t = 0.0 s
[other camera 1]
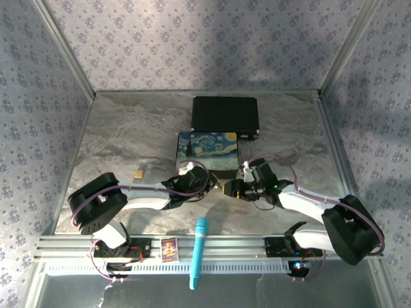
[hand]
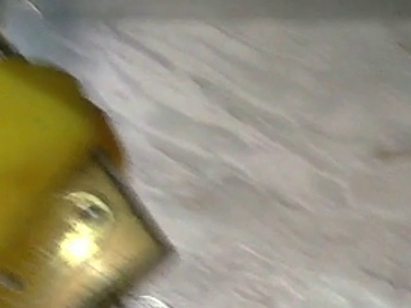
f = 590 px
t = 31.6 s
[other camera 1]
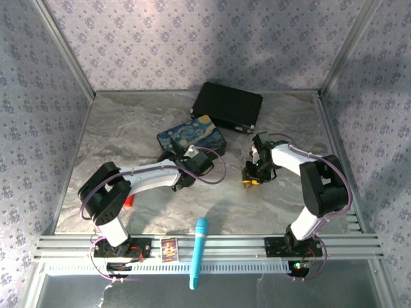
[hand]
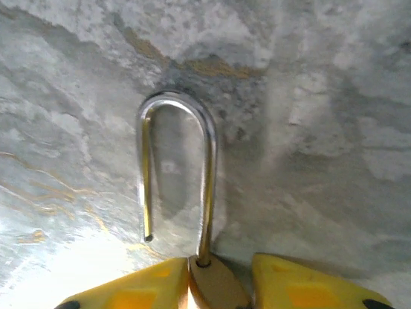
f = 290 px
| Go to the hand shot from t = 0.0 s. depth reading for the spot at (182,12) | 18 centimetres |
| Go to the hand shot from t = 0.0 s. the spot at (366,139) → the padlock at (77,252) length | 6 centimetres |
